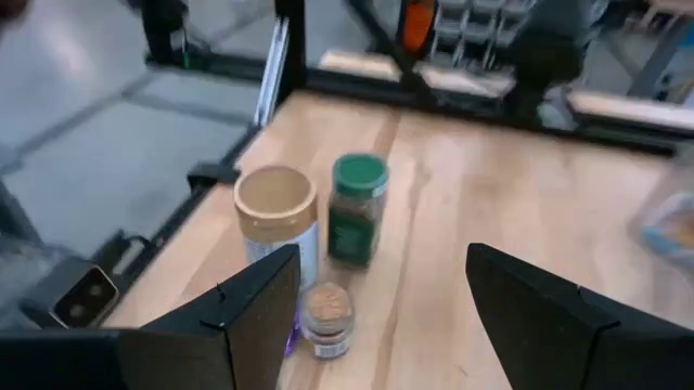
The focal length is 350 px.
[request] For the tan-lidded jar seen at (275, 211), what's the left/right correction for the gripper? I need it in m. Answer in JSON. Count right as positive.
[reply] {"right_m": -0.06}
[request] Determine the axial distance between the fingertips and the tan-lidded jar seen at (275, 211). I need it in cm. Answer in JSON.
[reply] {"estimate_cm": 14}
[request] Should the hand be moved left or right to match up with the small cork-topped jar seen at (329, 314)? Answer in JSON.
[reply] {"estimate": "left"}
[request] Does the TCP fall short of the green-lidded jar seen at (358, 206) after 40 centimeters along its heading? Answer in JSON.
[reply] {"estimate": false}
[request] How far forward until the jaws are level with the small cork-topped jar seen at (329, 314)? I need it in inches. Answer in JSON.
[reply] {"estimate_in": 4}
